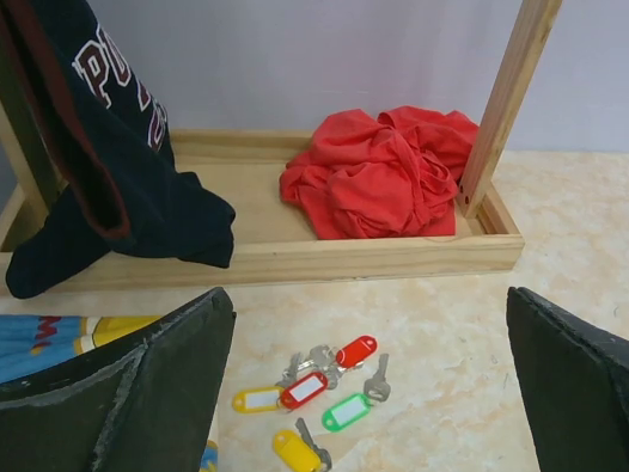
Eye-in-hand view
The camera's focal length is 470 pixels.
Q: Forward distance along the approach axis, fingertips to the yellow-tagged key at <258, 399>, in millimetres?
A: Approximately 79 millimetres.
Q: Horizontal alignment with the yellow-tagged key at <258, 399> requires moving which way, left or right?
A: Should be left.
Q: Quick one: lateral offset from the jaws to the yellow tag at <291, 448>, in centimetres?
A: For the yellow tag at <291, 448>: 6.6 centimetres left.
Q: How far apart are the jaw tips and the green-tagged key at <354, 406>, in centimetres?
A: approx 31.4 centimetres
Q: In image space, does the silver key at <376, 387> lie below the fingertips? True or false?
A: True.
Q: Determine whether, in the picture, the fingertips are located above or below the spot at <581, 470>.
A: In the picture, the fingertips are above the spot at <581, 470>.
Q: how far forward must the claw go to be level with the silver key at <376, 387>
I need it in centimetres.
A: 9.9 centimetres more.
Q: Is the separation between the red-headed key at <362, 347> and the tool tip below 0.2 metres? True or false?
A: false
